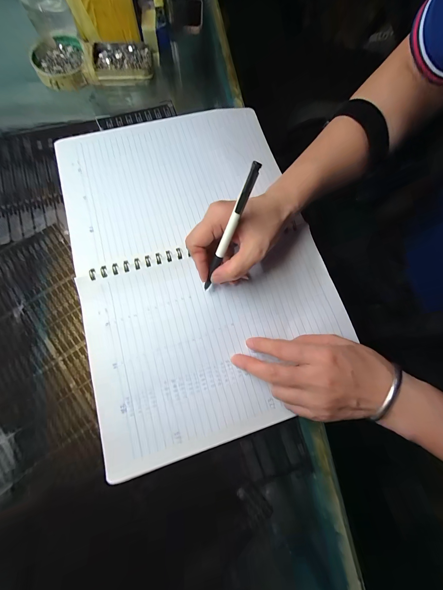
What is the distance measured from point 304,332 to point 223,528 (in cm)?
20.3

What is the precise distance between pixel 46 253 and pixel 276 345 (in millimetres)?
285

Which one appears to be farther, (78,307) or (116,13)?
(116,13)

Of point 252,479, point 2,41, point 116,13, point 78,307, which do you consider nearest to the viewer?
point 252,479

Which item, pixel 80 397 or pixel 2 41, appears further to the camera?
pixel 2 41

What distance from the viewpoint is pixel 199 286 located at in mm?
280

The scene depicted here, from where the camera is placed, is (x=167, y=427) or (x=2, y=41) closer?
(x=167, y=427)

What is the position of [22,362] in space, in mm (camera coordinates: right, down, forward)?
(-211, 72, 254)

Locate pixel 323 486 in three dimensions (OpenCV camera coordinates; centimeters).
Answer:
(10.4, 19.5, 24.5)

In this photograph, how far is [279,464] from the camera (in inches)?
9.47

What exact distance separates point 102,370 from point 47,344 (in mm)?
70

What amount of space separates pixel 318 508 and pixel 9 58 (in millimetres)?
1012

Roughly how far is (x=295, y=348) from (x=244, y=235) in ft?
0.384

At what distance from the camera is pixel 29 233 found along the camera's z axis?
11.52 inches

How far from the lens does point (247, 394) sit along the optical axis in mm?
254

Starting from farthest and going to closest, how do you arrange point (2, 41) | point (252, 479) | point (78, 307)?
point (2, 41) → point (78, 307) → point (252, 479)

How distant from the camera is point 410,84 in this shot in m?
0.238

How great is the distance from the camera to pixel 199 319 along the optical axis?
27.2 cm

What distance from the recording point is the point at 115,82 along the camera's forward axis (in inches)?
14.61

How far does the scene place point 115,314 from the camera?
266mm

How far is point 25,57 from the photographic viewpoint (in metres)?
0.559

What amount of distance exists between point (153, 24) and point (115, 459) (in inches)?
23.34

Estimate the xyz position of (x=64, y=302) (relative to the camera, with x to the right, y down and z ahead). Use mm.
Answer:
(-178, 8, 273)
